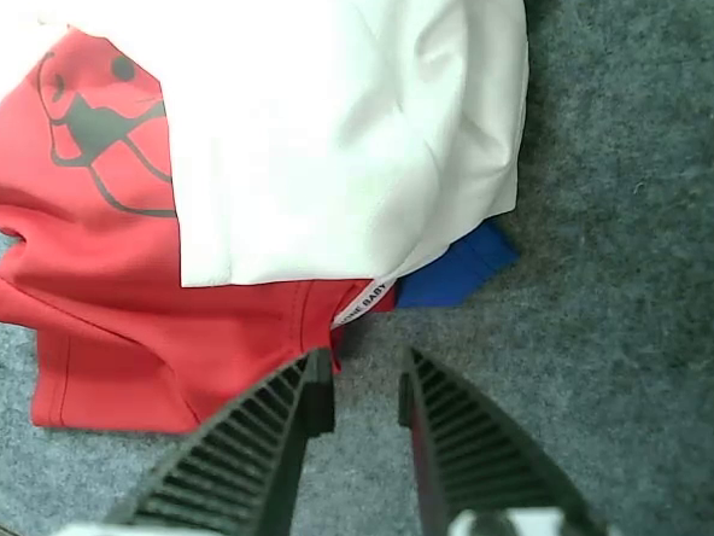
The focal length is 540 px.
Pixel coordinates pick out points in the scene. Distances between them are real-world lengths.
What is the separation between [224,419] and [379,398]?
0.151 meters

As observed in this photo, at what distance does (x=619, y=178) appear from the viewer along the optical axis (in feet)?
0.744

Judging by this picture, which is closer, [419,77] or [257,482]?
[257,482]

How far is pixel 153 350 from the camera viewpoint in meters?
0.230

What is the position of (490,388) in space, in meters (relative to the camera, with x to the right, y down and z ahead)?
(0.058, 0.052, 0.235)

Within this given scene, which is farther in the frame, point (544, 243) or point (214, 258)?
point (544, 243)

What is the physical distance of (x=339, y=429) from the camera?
9.80 inches

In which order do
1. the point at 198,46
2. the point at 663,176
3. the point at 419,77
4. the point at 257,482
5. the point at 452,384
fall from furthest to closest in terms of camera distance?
the point at 663,176, the point at 198,46, the point at 419,77, the point at 452,384, the point at 257,482

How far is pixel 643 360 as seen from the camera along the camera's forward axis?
0.223 m

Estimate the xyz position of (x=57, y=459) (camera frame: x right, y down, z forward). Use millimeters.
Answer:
(-153, 97, 279)

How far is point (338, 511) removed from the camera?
0.815 feet

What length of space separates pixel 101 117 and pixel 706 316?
25.3 cm

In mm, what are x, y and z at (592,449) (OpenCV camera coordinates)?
(98, 76, 226)

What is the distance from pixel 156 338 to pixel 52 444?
0.351 ft

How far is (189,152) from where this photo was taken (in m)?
0.193

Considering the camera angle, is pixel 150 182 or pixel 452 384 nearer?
pixel 452 384

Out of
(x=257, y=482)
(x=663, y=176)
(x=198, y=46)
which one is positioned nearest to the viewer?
(x=257, y=482)

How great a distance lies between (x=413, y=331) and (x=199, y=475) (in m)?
0.162

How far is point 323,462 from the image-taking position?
0.250 metres

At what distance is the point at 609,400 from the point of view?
225mm

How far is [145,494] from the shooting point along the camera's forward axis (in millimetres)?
85

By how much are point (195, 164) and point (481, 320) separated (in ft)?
0.437

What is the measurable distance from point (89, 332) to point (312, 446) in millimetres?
109
